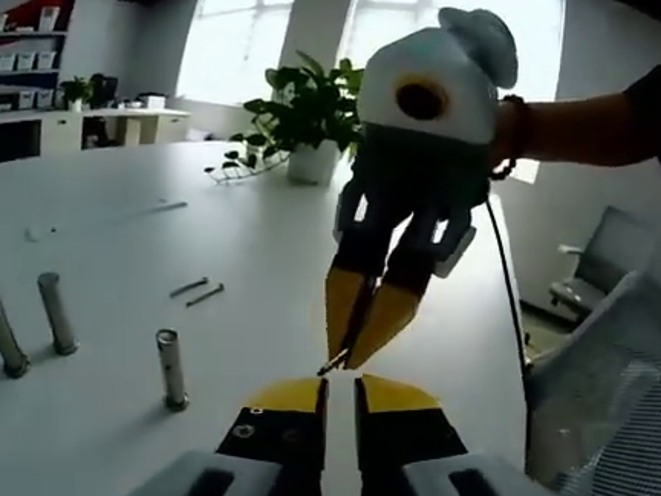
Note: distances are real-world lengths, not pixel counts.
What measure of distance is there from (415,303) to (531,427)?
20.8 cm

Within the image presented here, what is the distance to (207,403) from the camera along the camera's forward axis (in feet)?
0.657

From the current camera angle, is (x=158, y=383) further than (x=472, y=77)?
Yes

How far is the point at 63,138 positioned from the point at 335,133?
259.2 centimetres

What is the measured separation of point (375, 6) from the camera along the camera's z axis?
2.311 metres

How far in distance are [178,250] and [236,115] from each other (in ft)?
11.345

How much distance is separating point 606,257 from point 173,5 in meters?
6.040

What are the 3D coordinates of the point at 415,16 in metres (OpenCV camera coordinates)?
(0.722, -1.968, 2.180)

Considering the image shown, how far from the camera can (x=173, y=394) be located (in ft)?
0.595

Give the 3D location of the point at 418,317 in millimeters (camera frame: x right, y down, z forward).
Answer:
(104, 83, 370)

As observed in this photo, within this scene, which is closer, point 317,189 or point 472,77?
point 472,77

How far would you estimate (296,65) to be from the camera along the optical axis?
2721 mm

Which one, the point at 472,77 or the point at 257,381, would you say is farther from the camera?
the point at 257,381

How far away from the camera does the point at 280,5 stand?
279.3 centimetres

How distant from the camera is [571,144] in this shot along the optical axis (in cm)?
21.7

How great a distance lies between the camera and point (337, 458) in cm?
18.3

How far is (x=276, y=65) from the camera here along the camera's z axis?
2996 mm

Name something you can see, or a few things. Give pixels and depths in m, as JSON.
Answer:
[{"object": "short pin", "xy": [173, 368], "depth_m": 0.173}]
